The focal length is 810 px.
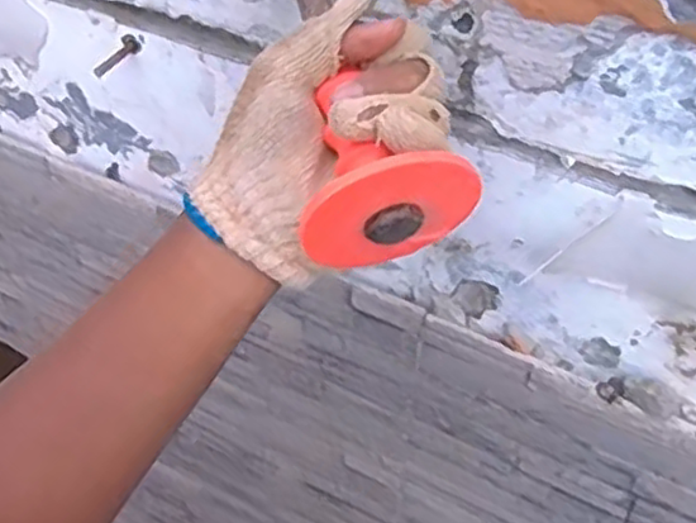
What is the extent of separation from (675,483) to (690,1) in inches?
12.31

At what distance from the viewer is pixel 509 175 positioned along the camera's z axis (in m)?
0.451

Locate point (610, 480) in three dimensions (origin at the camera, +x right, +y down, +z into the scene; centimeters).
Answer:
(17.1, 14.1, 54.5)

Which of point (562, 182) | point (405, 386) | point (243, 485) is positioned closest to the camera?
point (562, 182)

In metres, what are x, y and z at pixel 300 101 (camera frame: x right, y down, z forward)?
(-0.021, -0.070, 0.350)

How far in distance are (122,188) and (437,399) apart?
0.286m

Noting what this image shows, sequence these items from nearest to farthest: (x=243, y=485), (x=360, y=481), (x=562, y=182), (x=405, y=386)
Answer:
1. (x=562, y=182)
2. (x=405, y=386)
3. (x=360, y=481)
4. (x=243, y=485)

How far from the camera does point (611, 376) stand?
0.502 meters

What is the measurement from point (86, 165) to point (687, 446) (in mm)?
467

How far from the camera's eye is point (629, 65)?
0.373 metres

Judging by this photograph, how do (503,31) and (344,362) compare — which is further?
(344,362)

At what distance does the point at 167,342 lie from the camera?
14.04 inches

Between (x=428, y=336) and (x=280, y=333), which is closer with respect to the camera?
(x=428, y=336)

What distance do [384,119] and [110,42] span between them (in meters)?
0.294

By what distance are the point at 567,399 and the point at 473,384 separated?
0.063 m

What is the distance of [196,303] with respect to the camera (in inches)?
14.03

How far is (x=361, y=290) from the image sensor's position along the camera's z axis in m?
0.553

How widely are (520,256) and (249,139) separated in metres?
0.200

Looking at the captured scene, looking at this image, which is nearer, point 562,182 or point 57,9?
point 562,182

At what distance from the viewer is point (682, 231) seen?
415 mm

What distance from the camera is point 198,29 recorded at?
49.3 centimetres

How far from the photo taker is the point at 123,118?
0.584m

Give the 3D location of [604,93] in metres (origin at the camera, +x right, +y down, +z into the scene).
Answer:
(0.124, -0.082, 0.389)
